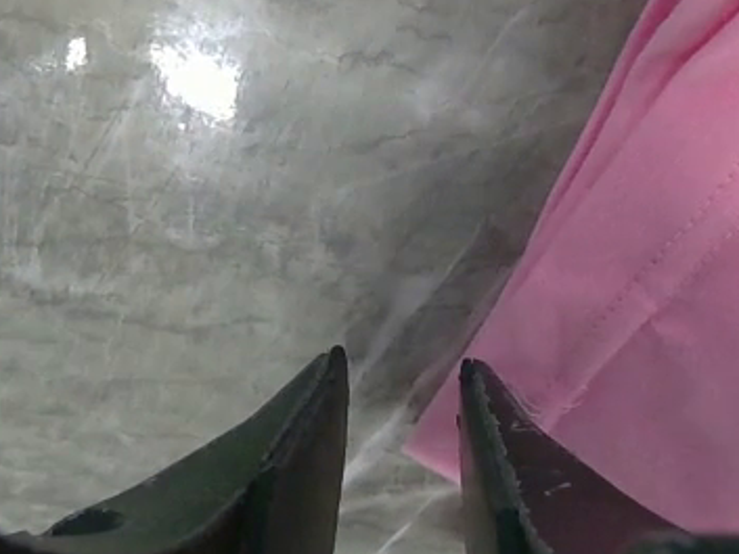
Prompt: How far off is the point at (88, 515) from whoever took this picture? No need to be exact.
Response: 8 centimeters

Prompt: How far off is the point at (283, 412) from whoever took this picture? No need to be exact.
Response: 11 centimeters

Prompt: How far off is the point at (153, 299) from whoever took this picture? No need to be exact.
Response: 15 centimeters

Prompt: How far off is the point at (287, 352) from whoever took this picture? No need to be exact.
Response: 16 centimeters

